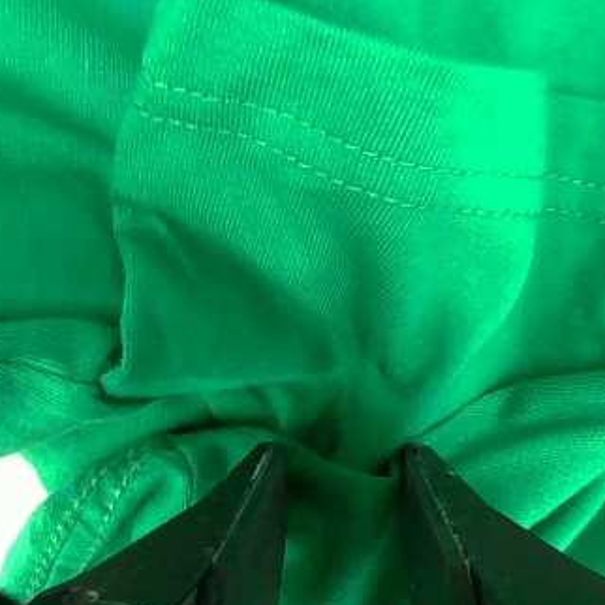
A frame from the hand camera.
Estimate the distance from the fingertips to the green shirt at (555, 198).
0.07m.
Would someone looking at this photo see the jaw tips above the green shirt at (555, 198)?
No.
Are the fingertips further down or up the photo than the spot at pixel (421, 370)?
Down.
